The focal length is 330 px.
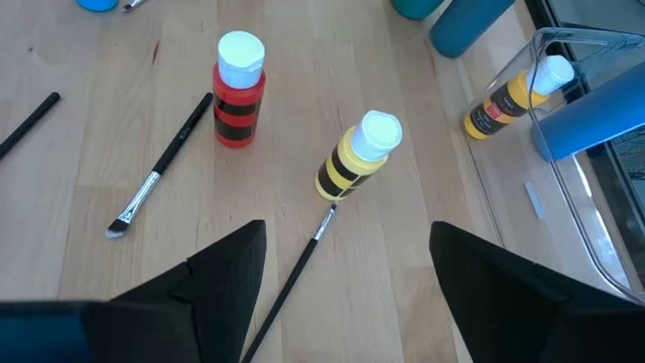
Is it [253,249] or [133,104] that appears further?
[133,104]

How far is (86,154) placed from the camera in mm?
240

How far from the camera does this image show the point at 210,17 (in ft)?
1.030

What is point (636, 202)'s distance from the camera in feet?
1.186

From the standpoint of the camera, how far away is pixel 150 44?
0.938 ft

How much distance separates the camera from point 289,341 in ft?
0.763

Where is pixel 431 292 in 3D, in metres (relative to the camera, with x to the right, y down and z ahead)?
(0.093, 0.096, 0.275)

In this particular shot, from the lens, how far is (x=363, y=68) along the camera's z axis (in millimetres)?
344

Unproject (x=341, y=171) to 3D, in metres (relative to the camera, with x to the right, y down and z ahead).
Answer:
(0.014, -0.005, 0.233)

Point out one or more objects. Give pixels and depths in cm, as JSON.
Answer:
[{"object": "red striped bottle", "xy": [239, 91], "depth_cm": 20.6}, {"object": "thin paintbrush", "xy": [287, 288], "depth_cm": 24.2}, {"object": "yellow striped bottle", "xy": [357, 151], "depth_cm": 21.0}]

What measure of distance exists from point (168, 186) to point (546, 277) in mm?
243

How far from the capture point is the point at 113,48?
0.903 ft

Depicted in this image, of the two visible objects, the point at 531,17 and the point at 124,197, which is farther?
the point at 531,17

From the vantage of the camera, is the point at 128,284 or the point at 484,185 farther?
the point at 484,185

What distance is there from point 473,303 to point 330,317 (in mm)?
183

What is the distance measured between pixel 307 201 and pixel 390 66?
0.604ft

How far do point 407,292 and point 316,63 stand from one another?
0.760ft

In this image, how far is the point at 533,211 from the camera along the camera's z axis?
0.337m
